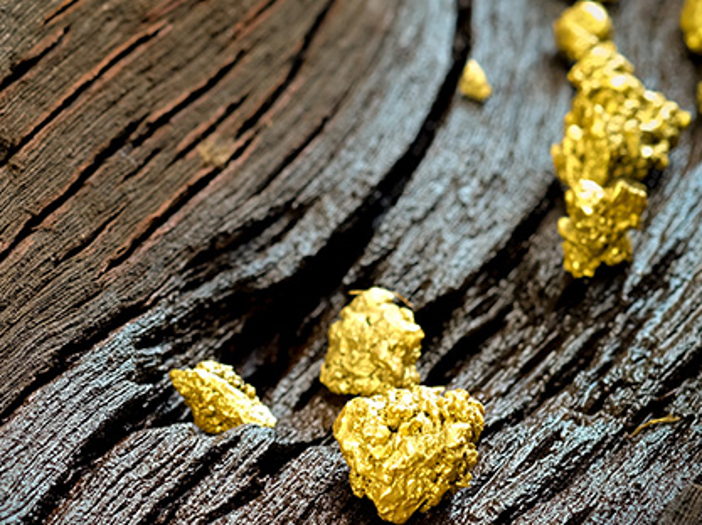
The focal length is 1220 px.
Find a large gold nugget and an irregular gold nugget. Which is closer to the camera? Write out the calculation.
Large gold nugget: pixel (409, 446), depth ≈ 9.9 cm
Irregular gold nugget: pixel (615, 123), depth ≈ 11.9 cm
Depths: 9.9 < 11.9
Closer: large gold nugget
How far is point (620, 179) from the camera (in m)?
0.120
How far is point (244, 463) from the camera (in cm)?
10.4
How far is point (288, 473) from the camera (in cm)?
10.4
